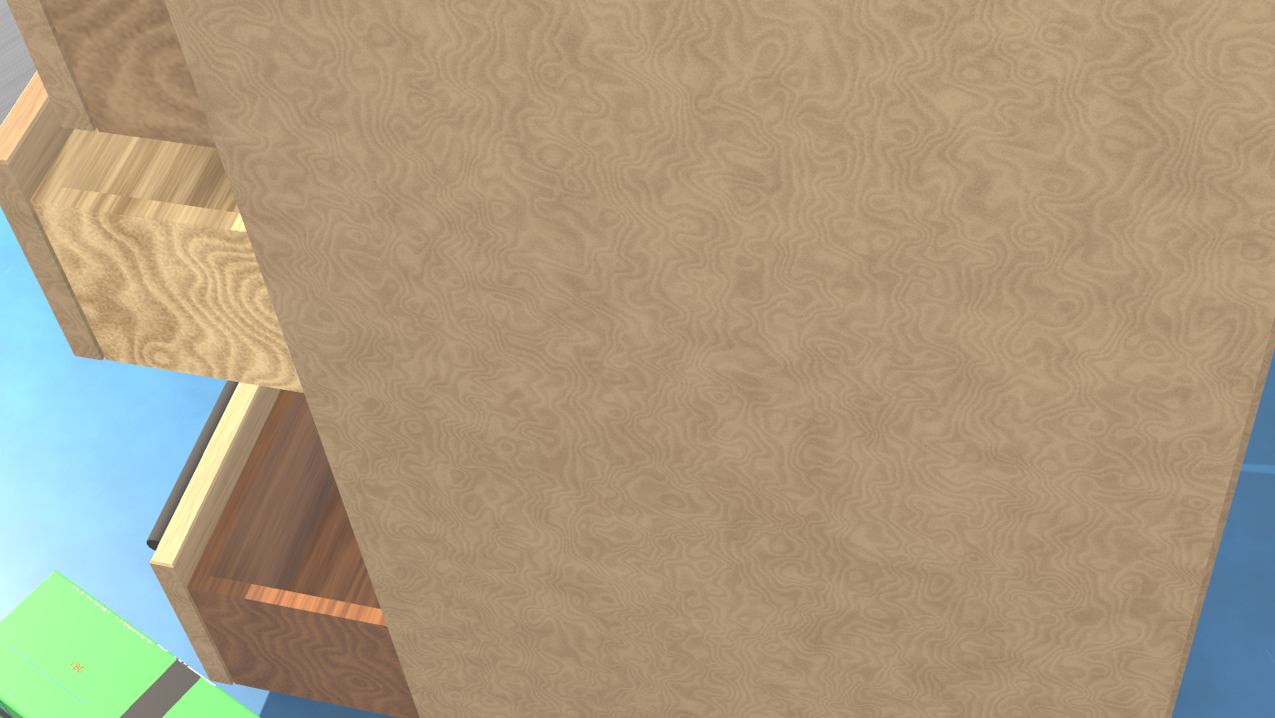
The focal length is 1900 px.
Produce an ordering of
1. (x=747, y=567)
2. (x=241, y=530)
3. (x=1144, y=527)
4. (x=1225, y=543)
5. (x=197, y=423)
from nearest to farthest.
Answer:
(x=1144, y=527), (x=747, y=567), (x=241, y=530), (x=1225, y=543), (x=197, y=423)

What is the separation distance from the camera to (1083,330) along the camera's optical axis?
0.54 meters

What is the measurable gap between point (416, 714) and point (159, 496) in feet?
0.73

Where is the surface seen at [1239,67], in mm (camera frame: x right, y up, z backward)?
(142, 69, -450)

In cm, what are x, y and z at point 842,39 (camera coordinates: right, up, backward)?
(5.1, 8.0, -47.5)

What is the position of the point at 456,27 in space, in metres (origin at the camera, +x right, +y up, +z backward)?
(-0.048, 0.088, -0.508)

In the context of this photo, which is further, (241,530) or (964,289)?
(241,530)

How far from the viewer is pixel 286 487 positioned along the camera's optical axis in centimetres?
95.0

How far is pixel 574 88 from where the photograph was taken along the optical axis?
0.51m

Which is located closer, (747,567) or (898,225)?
(898,225)

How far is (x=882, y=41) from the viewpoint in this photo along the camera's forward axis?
1.549 ft

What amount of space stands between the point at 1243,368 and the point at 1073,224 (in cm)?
7.1

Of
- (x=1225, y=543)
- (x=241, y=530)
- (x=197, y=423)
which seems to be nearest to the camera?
(x=241, y=530)

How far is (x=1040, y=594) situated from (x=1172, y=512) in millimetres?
70

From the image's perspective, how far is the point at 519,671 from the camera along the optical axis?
789 millimetres

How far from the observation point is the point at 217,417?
0.97 meters

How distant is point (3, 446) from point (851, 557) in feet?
1.98

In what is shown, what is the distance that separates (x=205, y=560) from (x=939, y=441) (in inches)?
16.55

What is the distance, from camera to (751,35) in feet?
1.58

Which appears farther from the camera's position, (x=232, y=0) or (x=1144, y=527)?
(x=1144, y=527)

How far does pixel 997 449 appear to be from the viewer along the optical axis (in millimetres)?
588

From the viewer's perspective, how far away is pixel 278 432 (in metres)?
0.93

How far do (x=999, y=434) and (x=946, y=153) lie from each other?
119 millimetres
